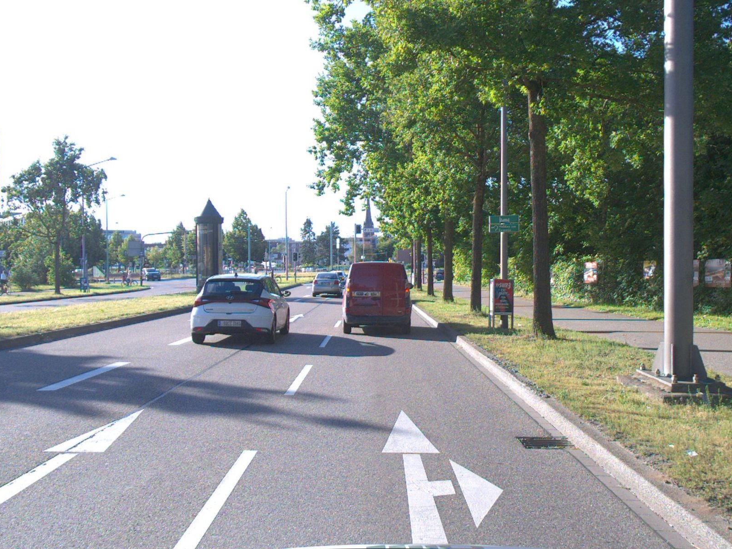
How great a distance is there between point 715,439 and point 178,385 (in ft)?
22.4

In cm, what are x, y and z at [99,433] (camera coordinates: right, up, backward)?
(-252, -144, -709)

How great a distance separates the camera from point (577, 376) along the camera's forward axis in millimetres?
9621

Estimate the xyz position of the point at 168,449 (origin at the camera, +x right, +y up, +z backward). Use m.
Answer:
(-1.71, -1.45, -6.46)

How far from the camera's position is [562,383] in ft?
29.9

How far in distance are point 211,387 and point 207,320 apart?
5.08 m

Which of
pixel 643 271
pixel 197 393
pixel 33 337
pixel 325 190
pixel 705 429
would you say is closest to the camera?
pixel 705 429

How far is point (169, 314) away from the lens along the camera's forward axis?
25.9 meters

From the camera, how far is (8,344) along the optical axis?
14.6m

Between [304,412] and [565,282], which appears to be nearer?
[304,412]

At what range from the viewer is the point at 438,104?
1240cm

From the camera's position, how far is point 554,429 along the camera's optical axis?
24.0 ft

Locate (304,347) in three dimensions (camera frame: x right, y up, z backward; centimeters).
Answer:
(-127, -142, -1528)

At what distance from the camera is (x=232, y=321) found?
14.7m

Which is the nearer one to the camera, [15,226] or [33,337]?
[33,337]

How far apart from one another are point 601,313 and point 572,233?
33.5 feet

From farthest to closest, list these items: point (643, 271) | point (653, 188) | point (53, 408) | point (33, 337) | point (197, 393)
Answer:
point (643, 271), point (653, 188), point (33, 337), point (197, 393), point (53, 408)

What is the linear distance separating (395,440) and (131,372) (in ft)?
18.9

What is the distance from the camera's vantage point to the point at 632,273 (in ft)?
89.5

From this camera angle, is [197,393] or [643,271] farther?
[643,271]

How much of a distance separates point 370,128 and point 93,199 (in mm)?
31096

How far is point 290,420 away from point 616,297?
904 inches

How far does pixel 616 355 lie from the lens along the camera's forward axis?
12203 millimetres
